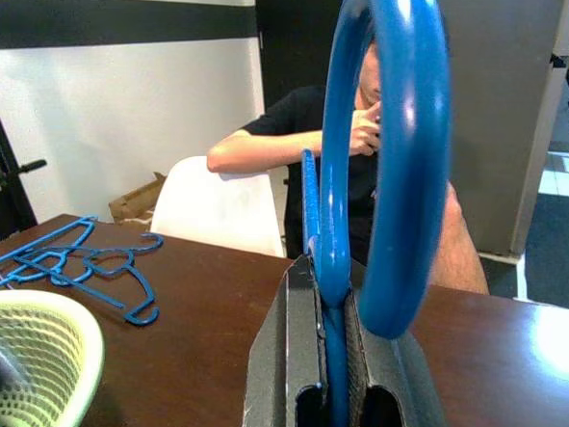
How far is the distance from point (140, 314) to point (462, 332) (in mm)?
400

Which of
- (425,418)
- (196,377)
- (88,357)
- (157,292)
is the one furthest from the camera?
(157,292)

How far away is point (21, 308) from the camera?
0.397m

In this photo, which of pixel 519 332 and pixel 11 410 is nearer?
pixel 11 410

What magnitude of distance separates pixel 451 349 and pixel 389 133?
43.4cm

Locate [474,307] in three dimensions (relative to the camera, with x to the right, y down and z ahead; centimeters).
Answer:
(23.4, 11.6, 48.2)

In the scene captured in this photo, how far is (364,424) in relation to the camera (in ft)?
0.216

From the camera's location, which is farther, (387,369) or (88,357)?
(88,357)

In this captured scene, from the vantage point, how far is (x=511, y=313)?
0.467 metres

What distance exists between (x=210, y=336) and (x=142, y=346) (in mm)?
80

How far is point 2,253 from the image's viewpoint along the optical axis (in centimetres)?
69.5

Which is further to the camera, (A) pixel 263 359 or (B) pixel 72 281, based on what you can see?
(B) pixel 72 281

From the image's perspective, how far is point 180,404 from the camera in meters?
0.387

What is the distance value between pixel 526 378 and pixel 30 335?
1.609 feet

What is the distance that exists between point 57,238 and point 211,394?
50.9 centimetres

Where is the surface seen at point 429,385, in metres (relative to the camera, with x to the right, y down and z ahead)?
(0.025, 0.029, 0.067)

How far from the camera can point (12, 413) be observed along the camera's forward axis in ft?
1.234

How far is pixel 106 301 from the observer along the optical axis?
21.12 inches

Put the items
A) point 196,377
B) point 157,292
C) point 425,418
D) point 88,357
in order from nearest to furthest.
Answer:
point 425,418 → point 88,357 → point 196,377 → point 157,292

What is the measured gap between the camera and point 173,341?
1.536ft

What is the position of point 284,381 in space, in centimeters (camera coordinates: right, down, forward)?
(0.0, 2.8, 6.6)

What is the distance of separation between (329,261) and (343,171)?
2.5 centimetres

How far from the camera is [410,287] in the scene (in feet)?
0.188
